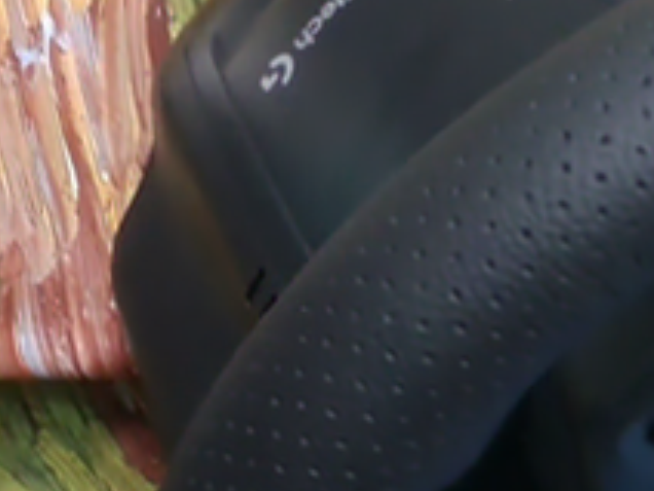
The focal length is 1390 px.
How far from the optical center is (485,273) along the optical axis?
0.598ft

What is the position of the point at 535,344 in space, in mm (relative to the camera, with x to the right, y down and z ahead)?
(28, 13, 188)

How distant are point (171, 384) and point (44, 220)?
16.5cm

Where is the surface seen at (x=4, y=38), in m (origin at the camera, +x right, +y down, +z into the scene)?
(-0.118, -0.076, 0.506)

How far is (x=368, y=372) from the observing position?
0.187m

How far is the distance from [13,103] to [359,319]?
1.137 ft

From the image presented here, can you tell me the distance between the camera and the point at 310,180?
0.323 meters

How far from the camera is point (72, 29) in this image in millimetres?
497

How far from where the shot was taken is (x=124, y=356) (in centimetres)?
46.8

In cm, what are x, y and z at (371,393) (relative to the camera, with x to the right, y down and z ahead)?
(0.6, 2.0, 18.8)

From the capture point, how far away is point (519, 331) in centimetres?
18.6

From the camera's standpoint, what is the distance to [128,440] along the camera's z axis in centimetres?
48.7

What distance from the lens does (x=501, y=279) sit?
18.2 centimetres

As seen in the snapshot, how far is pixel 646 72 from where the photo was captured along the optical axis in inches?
7.06
